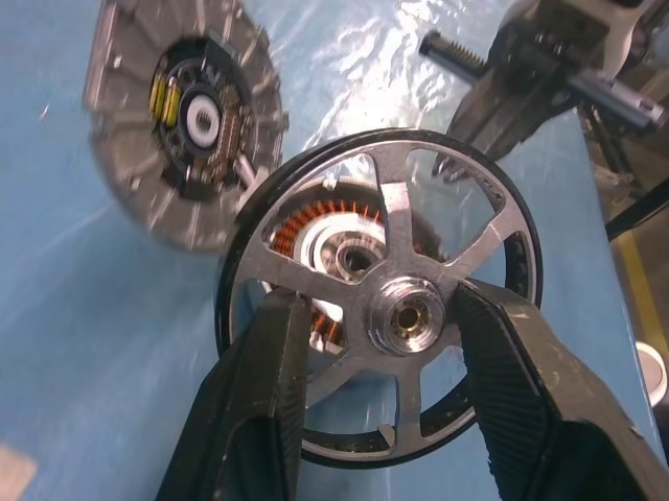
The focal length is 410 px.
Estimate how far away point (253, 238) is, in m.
0.090
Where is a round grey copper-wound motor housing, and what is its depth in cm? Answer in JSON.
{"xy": [147, 161], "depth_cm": 11.6}
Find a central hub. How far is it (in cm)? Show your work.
Pixel: (408, 317)
Edge pixels: (405, 353), (410, 276)
Apparent size = √((410 - 405)² + (353 - 276)²) = 77 px
Real size ≈ 1.9 cm
Distance = focal length × real size / apparent size = 410 × 1.9 / 77 = 10.1 cm
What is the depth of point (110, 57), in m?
0.100
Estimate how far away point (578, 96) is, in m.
0.182
